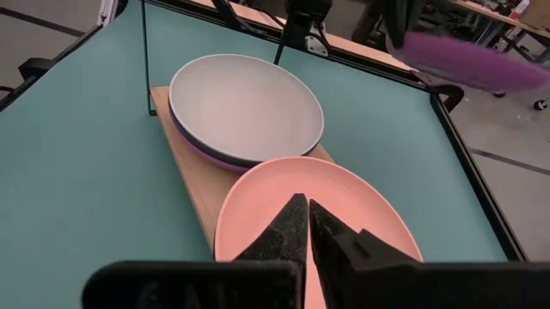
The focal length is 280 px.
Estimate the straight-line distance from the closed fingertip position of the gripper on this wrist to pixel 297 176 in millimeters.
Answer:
174

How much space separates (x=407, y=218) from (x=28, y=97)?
54.5 centimetres

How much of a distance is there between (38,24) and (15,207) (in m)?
2.108

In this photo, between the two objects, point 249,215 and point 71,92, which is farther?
point 71,92

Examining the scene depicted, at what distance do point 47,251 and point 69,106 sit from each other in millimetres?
200

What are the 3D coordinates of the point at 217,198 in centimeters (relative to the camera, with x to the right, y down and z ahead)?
(-6.3, 4.6, 29.5)

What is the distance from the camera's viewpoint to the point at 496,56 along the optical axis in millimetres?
245

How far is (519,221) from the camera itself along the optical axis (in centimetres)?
175.5

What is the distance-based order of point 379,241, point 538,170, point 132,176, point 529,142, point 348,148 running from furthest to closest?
point 529,142 > point 538,170 > point 348,148 > point 132,176 > point 379,241

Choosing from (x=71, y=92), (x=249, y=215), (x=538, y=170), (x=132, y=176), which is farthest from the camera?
(x=538, y=170)

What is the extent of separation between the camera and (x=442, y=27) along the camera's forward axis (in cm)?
348.3

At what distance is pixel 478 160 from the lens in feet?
6.839

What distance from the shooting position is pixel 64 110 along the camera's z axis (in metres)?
0.362

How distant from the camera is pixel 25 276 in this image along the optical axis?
9.47 inches

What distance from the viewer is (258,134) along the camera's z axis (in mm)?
345

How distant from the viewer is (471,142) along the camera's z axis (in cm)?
222.0

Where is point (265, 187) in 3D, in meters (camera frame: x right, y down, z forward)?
(-0.010, 0.030, 0.260)

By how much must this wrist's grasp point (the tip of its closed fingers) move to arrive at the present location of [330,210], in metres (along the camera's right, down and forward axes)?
(0.046, 0.040, 0.184)

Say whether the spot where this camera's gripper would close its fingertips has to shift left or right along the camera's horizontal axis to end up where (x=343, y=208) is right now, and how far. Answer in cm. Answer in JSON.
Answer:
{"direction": "right", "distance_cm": 6.0}

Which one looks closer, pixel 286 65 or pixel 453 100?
pixel 286 65

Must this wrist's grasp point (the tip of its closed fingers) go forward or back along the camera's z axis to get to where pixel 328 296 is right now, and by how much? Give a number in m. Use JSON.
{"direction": "back", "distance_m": 0.033}

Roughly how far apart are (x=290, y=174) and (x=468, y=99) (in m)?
3.158

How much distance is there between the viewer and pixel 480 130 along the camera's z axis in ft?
7.866

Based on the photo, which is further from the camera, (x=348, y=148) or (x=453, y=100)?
(x=453, y=100)

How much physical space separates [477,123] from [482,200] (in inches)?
97.72

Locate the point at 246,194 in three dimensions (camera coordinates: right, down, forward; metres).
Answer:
(-0.027, 0.034, 0.242)

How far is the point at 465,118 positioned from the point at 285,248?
9.617ft
